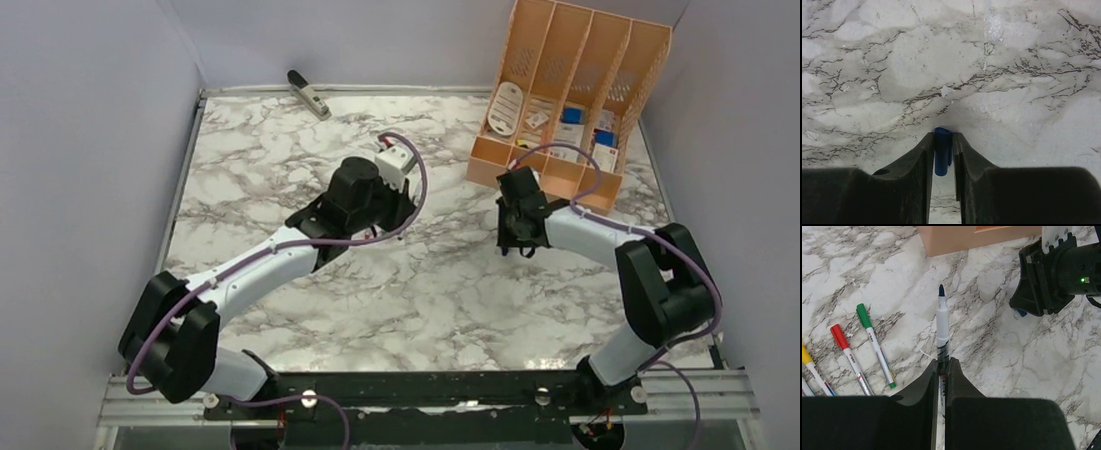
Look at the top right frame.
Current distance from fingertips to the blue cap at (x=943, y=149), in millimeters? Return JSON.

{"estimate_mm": 11}

